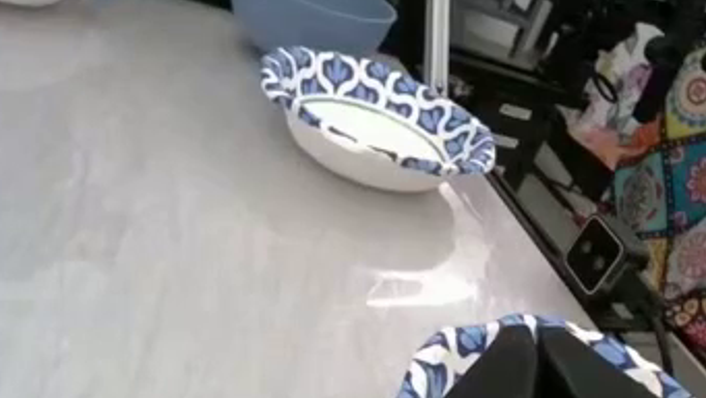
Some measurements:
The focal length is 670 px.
Pixel (x=400, y=297) and pixel (x=454, y=251): which of them is farther from the lens? Return JSON. -> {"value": "pixel (x=454, y=251)"}
Along the viewing direction, how far away is pixel (x=373, y=139)? (Unit: meters) Return JSON. -> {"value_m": 0.546}
Estimate the distance from the camera to pixel (x=297, y=148). (Unit: meters) Return JSON. -> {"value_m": 0.485}
